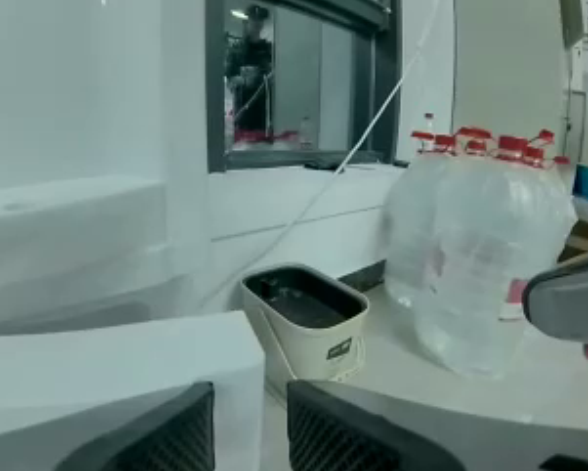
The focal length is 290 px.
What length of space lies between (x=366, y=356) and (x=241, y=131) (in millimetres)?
821

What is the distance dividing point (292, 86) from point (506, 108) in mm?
838

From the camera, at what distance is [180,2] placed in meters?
0.12

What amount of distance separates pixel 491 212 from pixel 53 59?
2.220 ft

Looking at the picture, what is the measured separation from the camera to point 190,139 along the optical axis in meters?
0.14

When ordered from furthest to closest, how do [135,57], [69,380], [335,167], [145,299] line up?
[335,167] > [145,299] > [135,57] > [69,380]

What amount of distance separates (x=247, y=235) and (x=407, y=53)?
1165 mm

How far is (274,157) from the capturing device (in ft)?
3.09

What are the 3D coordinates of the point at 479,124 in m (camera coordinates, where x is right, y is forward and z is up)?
(0.741, 1.065, 0.434)

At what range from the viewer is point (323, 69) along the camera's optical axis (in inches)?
50.17

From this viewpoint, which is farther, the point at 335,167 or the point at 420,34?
the point at 420,34

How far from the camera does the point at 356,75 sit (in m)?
1.33

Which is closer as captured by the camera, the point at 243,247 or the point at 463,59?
the point at 243,247

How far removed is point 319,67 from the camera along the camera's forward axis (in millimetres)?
1223

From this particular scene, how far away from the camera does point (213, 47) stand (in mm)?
673

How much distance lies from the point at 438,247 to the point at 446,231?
0.04 metres

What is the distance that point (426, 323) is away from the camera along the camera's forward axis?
68.6 cm

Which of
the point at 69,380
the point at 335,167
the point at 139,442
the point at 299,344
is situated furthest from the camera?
the point at 335,167

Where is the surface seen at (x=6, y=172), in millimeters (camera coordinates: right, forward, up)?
(-138, 102, 32)

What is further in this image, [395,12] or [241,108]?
[395,12]

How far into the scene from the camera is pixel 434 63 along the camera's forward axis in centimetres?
111.2

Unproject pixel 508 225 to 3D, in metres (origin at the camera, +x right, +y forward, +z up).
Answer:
(0.413, 0.519, 0.020)

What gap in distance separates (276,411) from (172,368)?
0.47m
